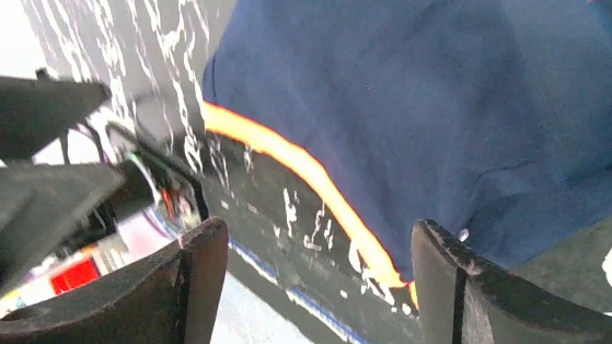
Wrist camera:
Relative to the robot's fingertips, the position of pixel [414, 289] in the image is lower.
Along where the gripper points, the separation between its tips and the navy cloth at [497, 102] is 2 in.
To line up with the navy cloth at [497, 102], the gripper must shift right.
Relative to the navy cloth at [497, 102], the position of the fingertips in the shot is lower.
